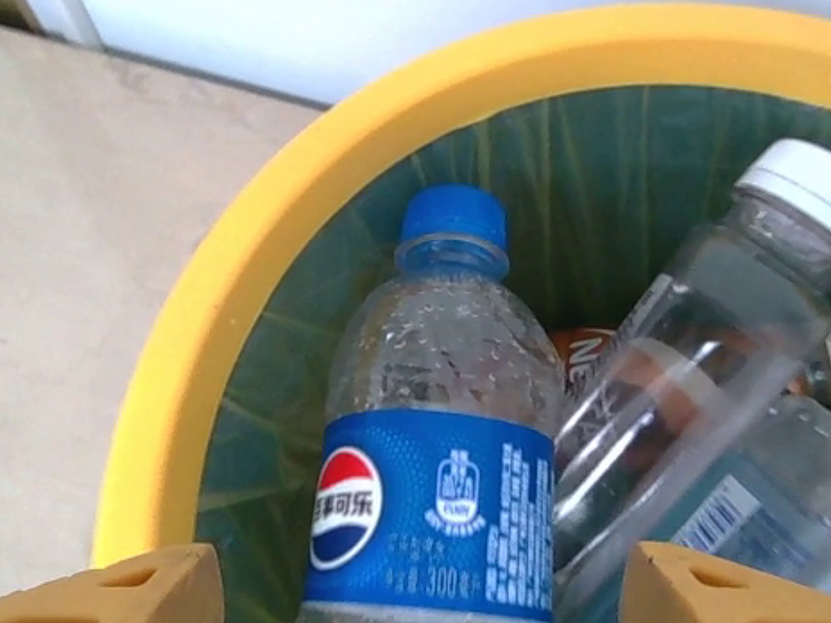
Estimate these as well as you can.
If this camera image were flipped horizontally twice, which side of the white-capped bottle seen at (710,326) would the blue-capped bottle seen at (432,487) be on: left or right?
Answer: left
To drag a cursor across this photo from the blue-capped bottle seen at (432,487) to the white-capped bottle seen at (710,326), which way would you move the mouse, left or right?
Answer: right
